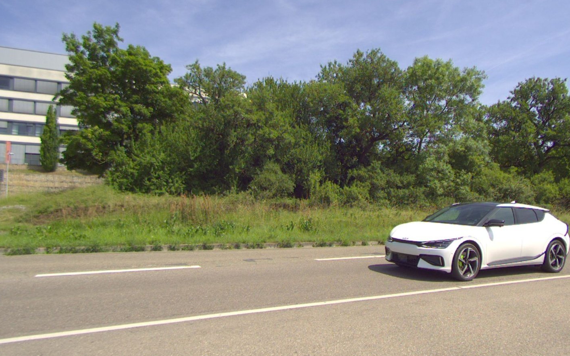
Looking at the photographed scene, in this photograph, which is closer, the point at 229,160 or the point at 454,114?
the point at 229,160

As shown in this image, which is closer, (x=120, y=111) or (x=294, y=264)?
(x=294, y=264)

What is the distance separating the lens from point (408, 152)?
102ft

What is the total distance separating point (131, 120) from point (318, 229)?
1894 centimetres

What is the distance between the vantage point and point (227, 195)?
23707 mm

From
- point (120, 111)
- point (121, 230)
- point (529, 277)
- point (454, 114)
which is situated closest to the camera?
point (529, 277)

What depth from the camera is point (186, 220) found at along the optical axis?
1471 centimetres

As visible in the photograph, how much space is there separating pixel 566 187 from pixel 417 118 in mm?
13138

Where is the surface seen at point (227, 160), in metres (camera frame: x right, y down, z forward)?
(-3.89, -1.14, 27.10)

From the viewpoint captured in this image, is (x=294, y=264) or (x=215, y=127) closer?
(x=294, y=264)

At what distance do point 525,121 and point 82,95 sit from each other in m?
33.8

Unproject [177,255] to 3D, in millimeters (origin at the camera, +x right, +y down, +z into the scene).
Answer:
(-2749, 1915, 10194)

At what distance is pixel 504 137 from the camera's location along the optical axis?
33.3m

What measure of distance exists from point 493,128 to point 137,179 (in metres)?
33.1

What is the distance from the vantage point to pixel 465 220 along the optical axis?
8596 mm

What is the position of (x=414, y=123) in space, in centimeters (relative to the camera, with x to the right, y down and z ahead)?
(877, -352, 2673)

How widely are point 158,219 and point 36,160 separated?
249ft

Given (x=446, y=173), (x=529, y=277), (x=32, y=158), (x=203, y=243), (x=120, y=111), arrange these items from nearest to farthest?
(x=529, y=277)
(x=203, y=243)
(x=446, y=173)
(x=120, y=111)
(x=32, y=158)

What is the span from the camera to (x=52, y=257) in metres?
9.47

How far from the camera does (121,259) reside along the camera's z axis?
9.28 meters

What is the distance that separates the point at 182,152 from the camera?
26.7 meters

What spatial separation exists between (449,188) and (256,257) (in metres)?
23.6

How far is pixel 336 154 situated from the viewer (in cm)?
3028
